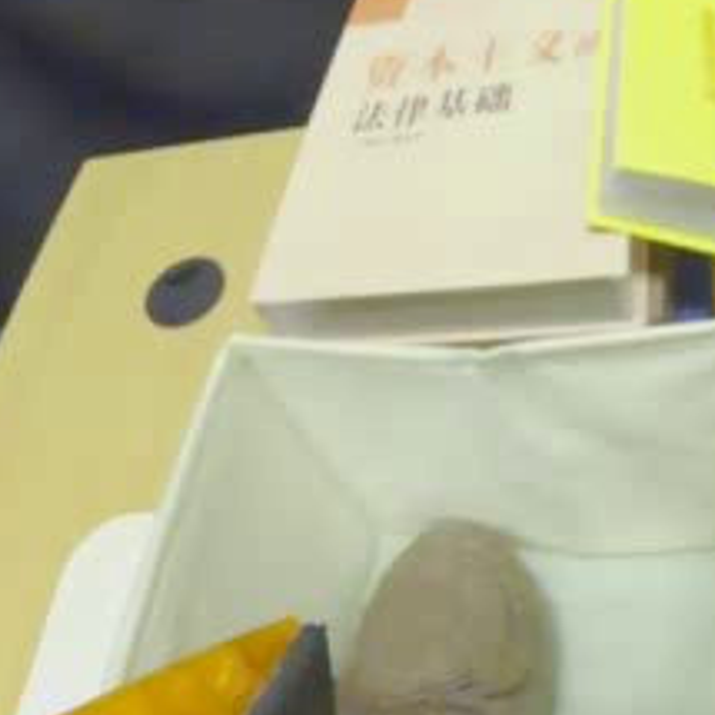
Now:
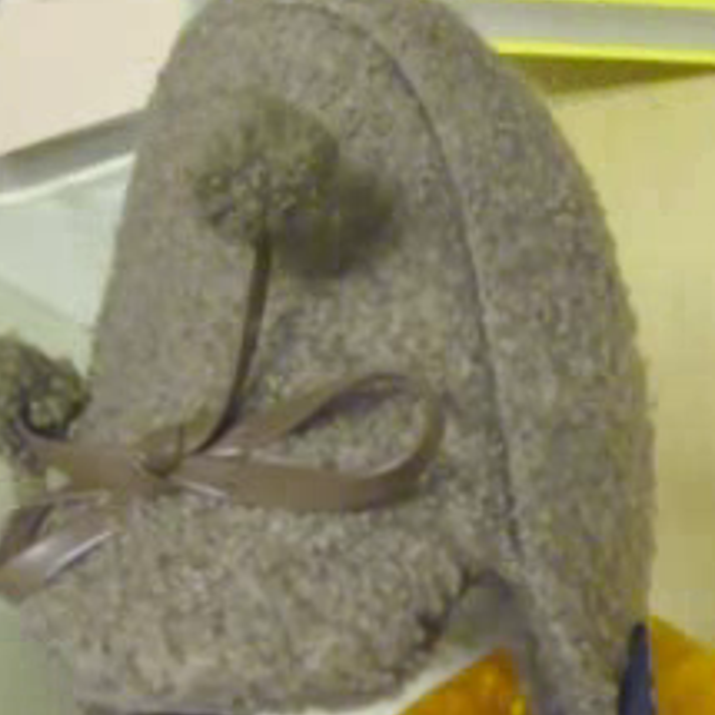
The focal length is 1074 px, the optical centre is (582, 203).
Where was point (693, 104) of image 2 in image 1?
out of view
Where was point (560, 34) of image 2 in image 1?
out of view
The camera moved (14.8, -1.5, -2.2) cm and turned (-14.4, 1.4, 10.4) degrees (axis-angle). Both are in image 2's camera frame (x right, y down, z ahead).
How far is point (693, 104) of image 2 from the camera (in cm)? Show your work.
In image 1: out of view, so can't triangulate
Estimated depth ~ 48.6 cm
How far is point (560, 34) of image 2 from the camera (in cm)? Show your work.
In image 1: out of view, so can't triangulate
Estimated depth ~ 44.8 cm
